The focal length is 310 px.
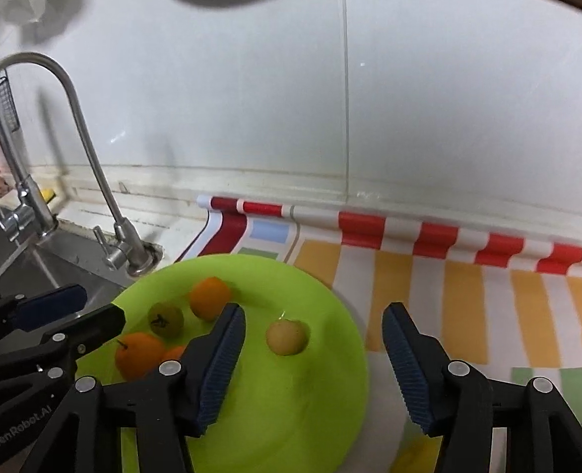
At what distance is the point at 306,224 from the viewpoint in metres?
0.298

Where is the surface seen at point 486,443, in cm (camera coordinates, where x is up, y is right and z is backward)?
(-4.7, 4.2, -4.6)

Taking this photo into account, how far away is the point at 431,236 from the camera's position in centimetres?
24.9

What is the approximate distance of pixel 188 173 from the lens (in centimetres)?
33.9

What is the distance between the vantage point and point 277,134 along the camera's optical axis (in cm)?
27.2

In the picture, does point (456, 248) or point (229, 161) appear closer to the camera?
point (456, 248)

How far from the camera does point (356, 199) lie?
280mm

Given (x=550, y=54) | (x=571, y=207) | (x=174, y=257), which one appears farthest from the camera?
(x=174, y=257)

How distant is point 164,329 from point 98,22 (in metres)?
0.346

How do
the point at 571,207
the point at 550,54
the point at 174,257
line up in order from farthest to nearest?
the point at 174,257 → the point at 571,207 → the point at 550,54

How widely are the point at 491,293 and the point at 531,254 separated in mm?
58

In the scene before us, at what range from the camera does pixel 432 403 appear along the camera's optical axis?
66 mm

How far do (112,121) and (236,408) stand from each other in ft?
1.185

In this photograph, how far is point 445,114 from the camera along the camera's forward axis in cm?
20.6

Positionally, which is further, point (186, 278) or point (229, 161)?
point (229, 161)

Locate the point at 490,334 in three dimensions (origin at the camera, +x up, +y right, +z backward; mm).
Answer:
(-79, 155, -195)

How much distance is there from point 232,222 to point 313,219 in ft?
0.324

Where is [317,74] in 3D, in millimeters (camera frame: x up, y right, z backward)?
(131, 20, -223)

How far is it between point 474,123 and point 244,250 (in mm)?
242

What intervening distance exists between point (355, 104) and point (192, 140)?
17.8 cm

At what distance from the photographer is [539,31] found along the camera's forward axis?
0.128 m

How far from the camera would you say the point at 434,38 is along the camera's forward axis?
17.1 centimetres
